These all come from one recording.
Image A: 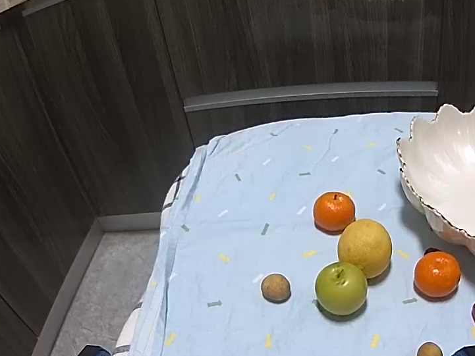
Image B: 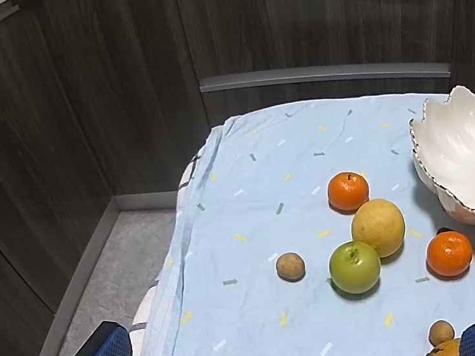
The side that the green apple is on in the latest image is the right.
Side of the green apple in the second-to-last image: right.
